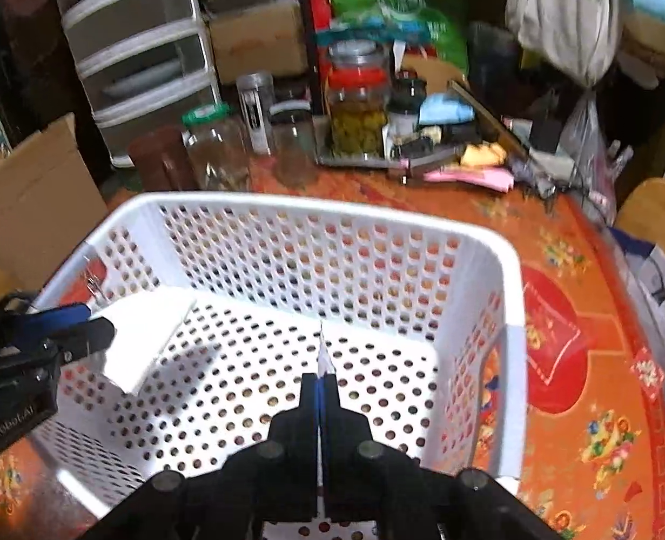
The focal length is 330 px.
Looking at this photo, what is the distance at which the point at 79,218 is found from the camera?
0.44m

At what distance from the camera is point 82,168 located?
0.42m

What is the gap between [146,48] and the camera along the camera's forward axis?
376 mm

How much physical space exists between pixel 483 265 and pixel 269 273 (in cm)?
17.2

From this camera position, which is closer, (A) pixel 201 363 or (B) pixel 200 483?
(B) pixel 200 483

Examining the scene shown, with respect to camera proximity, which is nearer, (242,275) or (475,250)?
(475,250)

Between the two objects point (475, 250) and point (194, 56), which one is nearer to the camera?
point (475, 250)

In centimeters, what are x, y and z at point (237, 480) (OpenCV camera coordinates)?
(-2.2, 4.8, 6.3)

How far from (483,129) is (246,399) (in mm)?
512

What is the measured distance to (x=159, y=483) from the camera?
2.29 inches

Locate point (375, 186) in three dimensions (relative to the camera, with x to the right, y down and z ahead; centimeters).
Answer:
(6.2, -12.2, 47.0)

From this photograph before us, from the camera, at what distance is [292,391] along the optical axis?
0.25 m

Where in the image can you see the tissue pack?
(147,336)

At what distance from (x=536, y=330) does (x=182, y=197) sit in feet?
1.15

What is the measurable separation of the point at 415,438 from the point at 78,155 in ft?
1.96

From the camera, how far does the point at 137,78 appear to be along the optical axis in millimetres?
423

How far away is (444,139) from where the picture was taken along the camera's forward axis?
47.4 centimetres

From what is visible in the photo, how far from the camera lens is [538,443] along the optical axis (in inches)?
8.14
